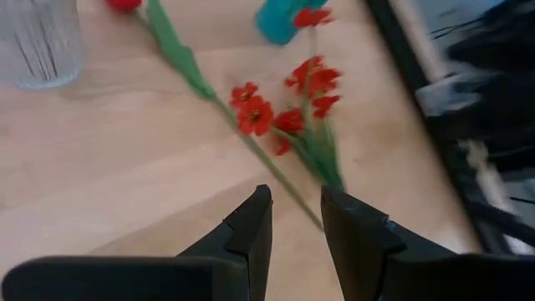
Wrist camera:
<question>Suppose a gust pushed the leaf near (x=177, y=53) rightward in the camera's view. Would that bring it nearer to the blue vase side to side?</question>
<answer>Yes.</answer>
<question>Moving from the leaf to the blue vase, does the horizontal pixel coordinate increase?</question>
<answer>Yes.</answer>
